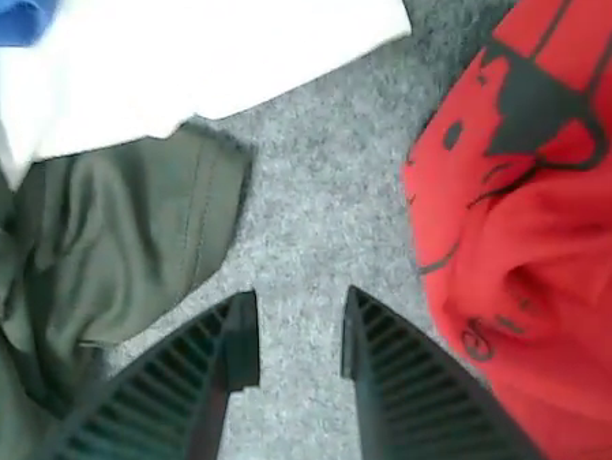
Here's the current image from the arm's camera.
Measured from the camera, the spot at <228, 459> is 10 inches away.
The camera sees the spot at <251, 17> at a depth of 8 inches.
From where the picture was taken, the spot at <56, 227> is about 8 inches away.
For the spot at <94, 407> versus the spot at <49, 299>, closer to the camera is the spot at <94, 407>.
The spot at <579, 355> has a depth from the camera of 9 inches.
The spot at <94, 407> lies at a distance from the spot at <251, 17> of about 6 inches.
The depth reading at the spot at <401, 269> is 10 inches.
